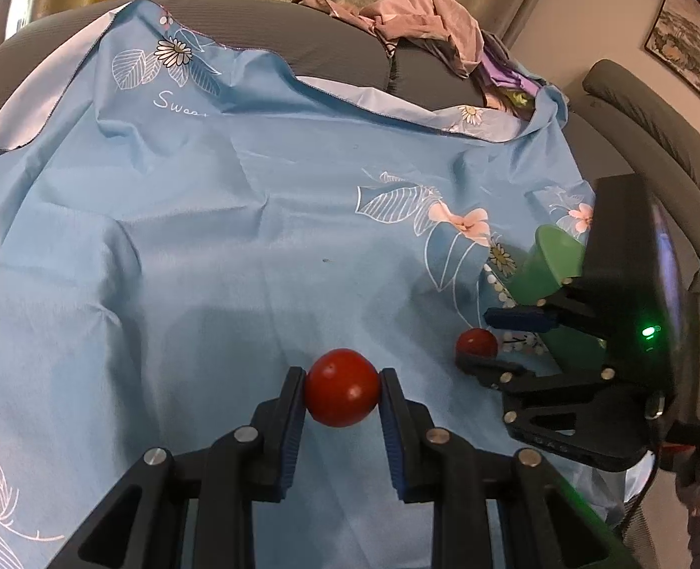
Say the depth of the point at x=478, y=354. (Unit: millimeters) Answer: 188 millimeters
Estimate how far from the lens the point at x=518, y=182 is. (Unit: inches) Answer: 24.8 inches
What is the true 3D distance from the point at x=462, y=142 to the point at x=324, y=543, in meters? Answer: 0.664 meters
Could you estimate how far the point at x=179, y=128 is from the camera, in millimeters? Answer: 280 millimeters
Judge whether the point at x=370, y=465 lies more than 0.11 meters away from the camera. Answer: yes
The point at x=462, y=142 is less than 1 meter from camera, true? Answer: yes
